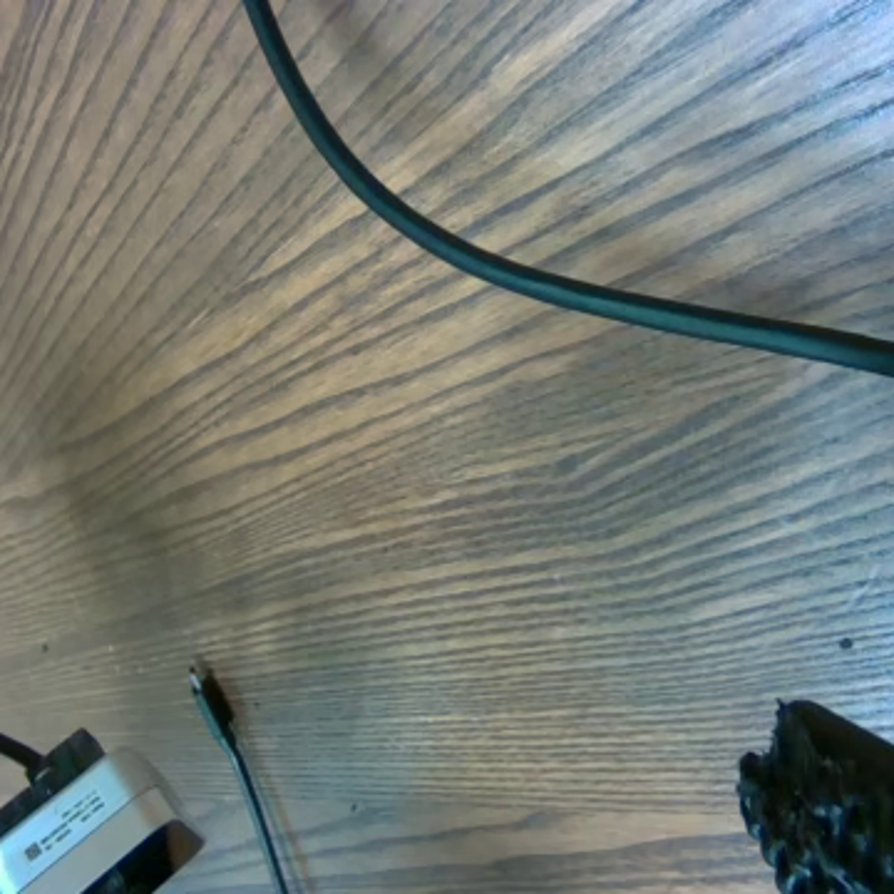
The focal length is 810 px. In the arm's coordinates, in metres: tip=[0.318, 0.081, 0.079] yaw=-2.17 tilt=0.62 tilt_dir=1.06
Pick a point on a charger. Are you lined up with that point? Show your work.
Charger: pixel (204, 689)
Where the gripper would land if it went straight down: (646, 448)
Offset right in the image: about -0.148 m
Offset up in the image: about -0.150 m
Image right, in the arm's axes = (cos(yaw), sin(yaw)) = (cos(-2.17), sin(-2.17)) = (-0.564, -0.826)
Image up, in the arm's axes = (-sin(yaw), cos(yaw)) = (0.826, -0.564)
Move = offset right * image right + offset up * image up = -0.148 * (-0.564, -0.826) + (-0.150) * (0.826, -0.564) = (-0.040, 0.207) m
Target = tip + move = (0.318, 0.081) + (-0.040, 0.207) = (0.278, 0.288) m
Distance to move = sqrt((-0.040)^2 + 0.207^2) = 0.211 m
Lined up (within 0.02 m)? 0.211 >= 0.02, so no
